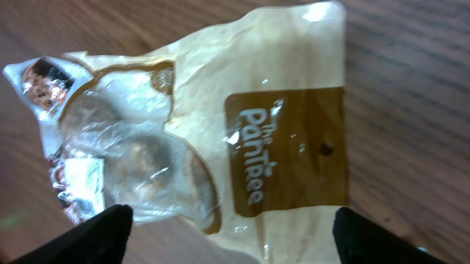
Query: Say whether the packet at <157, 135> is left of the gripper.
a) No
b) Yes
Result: b) Yes
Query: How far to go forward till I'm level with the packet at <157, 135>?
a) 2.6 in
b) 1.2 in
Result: a) 2.6 in
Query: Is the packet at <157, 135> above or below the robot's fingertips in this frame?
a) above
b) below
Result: a) above
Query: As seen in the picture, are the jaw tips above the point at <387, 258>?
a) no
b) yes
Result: b) yes
